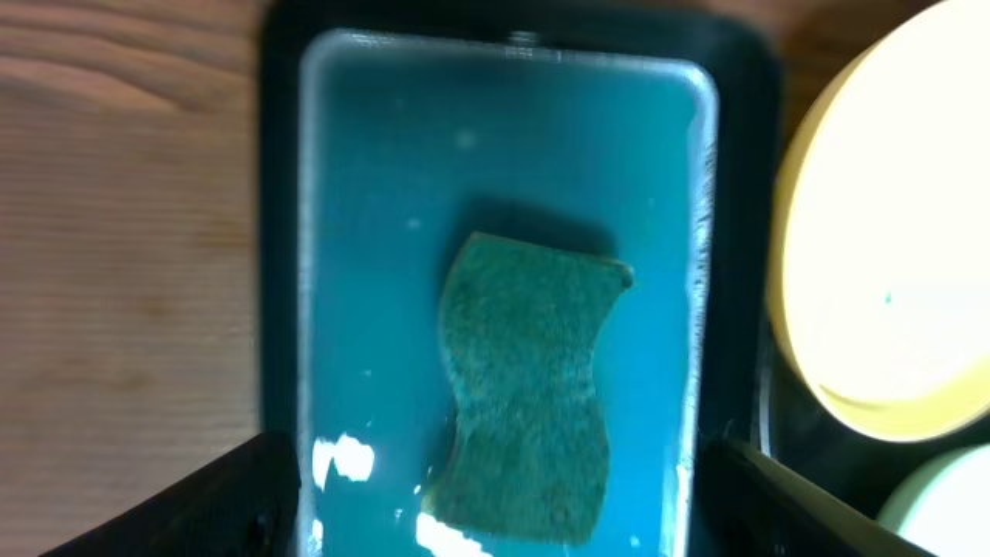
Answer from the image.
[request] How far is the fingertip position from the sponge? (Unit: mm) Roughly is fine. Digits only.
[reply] 100
